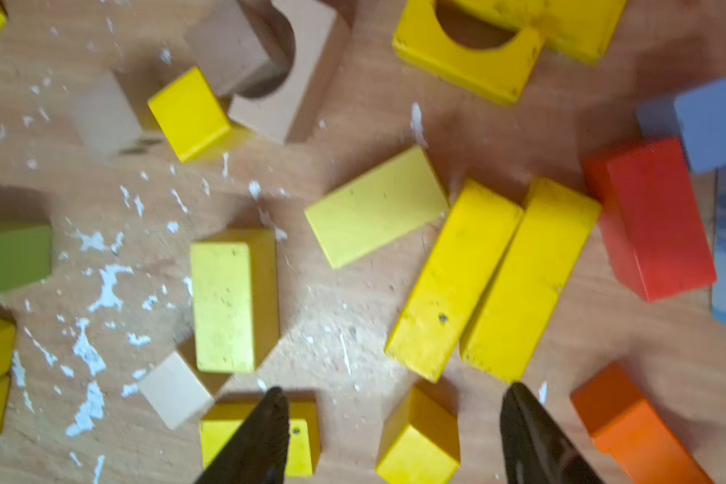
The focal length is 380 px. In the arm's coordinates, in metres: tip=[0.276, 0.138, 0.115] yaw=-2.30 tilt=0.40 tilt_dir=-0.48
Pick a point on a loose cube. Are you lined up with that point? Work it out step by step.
Loose cube: at (416, 446)
Going straight down, the gripper lands at: (421, 286)
Gap right in the image ≈ -0.001 m
Gap up in the image ≈ -0.067 m
Image right, in the arm's axes = (cos(yaw), sin(yaw)) = (cos(-2.30), sin(-2.30)) = (-0.666, -0.746)
Image up, in the arm's axes = (-sin(yaw), cos(yaw)) = (0.746, -0.666)
Move = gap right · image right + gap up · image up = -0.001 · (-0.666, -0.746) + (-0.067) · (0.746, -0.666) = (-0.049, 0.045) m
Goal = tip + move = (0.276, 0.138) + (-0.049, 0.045) = (0.227, 0.183) m
Length of the move = √((-0.049)² + 0.045²) = 0.067 m
Lined up (within 0.02 m)? 0.067 ≥ 0.02, so no
